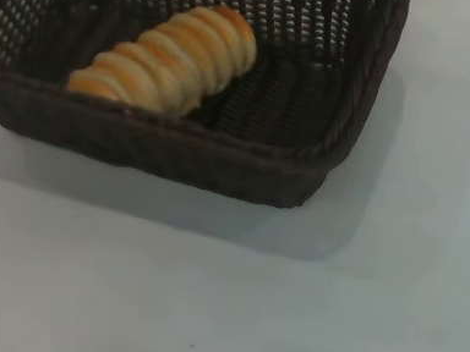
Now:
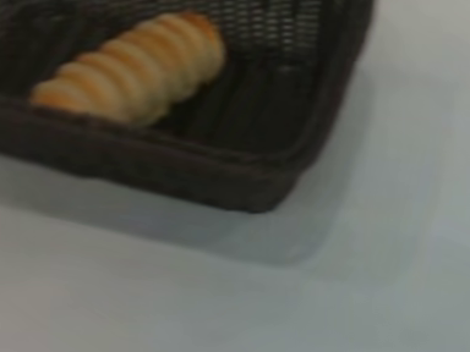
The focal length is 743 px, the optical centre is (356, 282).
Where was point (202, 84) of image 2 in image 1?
[234, 78]
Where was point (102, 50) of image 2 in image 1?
[137, 41]
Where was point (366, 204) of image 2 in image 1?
[392, 202]
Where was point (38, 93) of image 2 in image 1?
[74, 80]
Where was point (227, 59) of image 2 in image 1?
[260, 54]
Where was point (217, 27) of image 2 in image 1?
[250, 22]
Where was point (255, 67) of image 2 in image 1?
[286, 63]
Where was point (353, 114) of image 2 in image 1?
[382, 112]
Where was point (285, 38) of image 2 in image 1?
[317, 35]
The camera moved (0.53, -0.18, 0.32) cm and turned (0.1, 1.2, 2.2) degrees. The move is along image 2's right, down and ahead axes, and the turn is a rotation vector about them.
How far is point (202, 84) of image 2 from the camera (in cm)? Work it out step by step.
In image 1: (234, 78)
Lens distortion: small
With the camera's turn undone = (234, 78) rotated by (-0.1, -1.2, -2.2) degrees = (210, 84)
Shift in x = 210 − 202 = 8 px, too small to triangulate
Depth ≈ 57.1 cm
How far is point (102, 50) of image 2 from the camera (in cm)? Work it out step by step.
In image 1: (137, 41)
Lens distortion: small
With the camera's turn undone = (137, 41) rotated by (-0.1, -1.2, -2.2) degrees = (111, 50)
Shift in x = 111 − 102 = 9 px, too small to triangulate
Depth ≈ 51.0 cm
